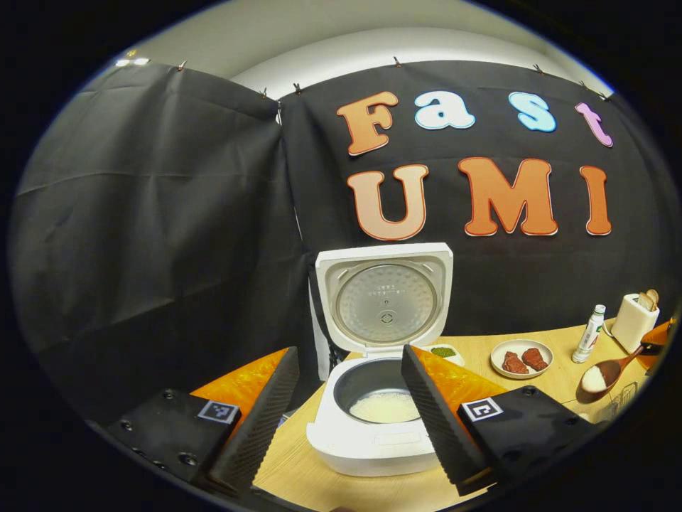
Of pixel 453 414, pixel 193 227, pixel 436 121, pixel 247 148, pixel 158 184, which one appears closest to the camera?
pixel 453 414

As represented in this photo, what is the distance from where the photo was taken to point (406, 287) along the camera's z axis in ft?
1.298

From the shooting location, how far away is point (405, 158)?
2.601 feet

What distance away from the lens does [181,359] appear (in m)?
0.495

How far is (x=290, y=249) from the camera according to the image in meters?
1.052

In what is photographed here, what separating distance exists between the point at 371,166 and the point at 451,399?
95.6cm

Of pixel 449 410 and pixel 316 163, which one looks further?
pixel 316 163

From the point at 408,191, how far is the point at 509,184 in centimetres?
38.6

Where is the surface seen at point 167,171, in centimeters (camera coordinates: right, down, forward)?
(-53.1, -29.4, 49.9)

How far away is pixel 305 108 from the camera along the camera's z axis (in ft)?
3.349

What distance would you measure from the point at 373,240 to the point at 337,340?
1.946ft

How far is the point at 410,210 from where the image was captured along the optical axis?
0.819 m

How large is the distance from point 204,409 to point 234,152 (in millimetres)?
987

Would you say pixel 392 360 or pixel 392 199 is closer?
pixel 392 360

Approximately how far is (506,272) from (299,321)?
937 mm

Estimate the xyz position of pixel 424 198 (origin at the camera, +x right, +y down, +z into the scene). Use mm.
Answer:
(308, -241, 777)

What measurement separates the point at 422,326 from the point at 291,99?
148.2 centimetres

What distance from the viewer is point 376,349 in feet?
1.480

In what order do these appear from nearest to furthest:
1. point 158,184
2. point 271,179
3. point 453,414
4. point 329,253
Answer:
point 453,414
point 329,253
point 158,184
point 271,179

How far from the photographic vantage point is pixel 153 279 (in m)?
0.456

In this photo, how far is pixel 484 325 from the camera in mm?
695

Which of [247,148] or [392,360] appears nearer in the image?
[392,360]

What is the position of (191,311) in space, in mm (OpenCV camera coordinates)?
(-452, 186, 561)
